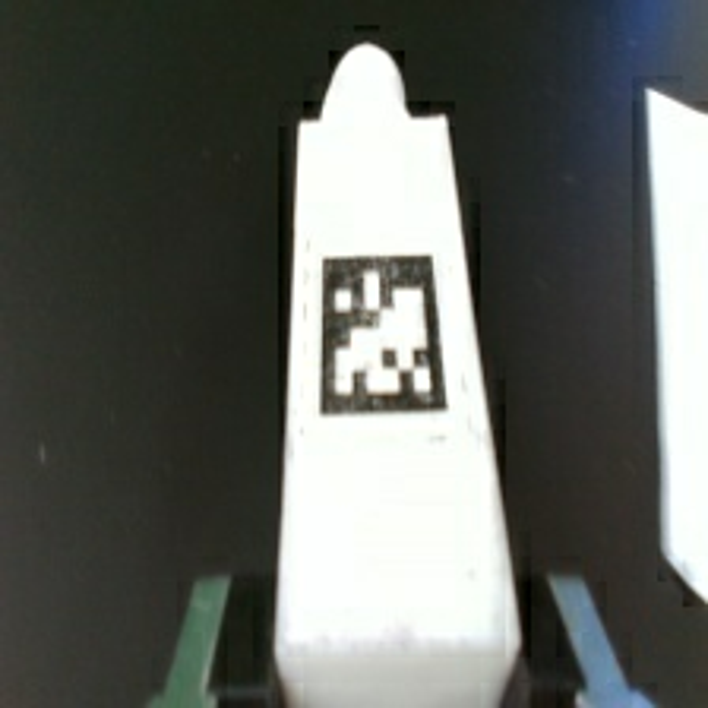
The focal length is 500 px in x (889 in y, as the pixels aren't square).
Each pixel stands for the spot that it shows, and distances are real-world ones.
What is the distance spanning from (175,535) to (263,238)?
0.179ft

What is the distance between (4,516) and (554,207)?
15.3 cm

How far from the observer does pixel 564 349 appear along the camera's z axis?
136 millimetres

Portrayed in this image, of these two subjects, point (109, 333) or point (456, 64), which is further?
point (456, 64)

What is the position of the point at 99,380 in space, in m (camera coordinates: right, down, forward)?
(-0.060, 0.004, 0.116)

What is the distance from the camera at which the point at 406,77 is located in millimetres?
179

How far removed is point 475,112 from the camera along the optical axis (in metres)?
0.176

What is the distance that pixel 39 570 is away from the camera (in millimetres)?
98

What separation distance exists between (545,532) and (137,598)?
8.7 cm

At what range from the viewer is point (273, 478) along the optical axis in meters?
0.111

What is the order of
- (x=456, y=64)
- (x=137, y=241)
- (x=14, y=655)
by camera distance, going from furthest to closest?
1. (x=456, y=64)
2. (x=137, y=241)
3. (x=14, y=655)

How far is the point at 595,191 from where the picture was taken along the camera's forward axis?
0.166m

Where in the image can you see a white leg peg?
(387, 380)

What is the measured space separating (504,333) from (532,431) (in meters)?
0.018

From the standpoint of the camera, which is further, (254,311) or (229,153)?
(229,153)

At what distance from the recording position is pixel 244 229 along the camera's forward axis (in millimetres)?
140

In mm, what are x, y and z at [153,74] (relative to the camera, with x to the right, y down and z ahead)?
(-67, -50, 163)

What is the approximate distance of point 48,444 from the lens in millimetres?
108
